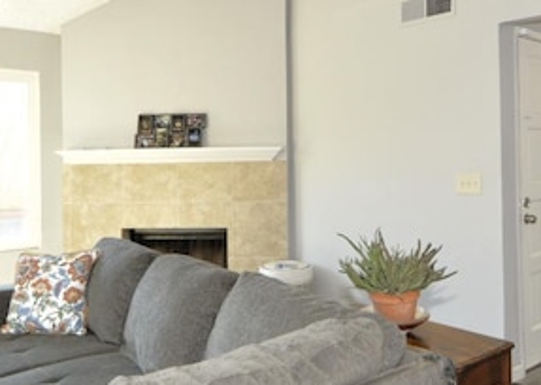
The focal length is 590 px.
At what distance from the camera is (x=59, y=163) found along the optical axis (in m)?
5.34

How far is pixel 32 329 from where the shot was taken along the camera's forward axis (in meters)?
3.19

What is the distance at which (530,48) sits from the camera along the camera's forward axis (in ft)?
10.6

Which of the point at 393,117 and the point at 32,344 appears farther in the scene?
the point at 393,117

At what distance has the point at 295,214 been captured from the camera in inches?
180

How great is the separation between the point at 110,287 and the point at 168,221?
5.35 feet

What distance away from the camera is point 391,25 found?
3.68m

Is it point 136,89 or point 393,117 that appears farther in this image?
point 136,89

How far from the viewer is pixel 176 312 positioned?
8.13 ft

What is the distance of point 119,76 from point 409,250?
2732 mm

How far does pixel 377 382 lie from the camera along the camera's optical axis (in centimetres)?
154

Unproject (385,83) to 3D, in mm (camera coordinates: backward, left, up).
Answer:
(-3747, -752, 707)

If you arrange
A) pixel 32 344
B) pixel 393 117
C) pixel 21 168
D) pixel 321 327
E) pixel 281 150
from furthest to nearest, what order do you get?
1. pixel 21 168
2. pixel 281 150
3. pixel 393 117
4. pixel 32 344
5. pixel 321 327

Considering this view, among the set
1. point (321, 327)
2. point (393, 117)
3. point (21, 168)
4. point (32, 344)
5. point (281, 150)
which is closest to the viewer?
point (321, 327)

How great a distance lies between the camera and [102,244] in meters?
3.49

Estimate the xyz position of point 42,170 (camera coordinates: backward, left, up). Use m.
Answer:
(-5.31, 1.86, 0.20)

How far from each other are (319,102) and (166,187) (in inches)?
52.9

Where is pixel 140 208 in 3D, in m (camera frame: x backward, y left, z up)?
(-4.77, 0.96, -0.11)

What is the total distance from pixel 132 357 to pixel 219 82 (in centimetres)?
241

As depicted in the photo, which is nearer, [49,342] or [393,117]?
[49,342]

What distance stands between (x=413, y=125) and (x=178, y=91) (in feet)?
6.60

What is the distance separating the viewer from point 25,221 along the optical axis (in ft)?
17.5

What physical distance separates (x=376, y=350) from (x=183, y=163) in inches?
128
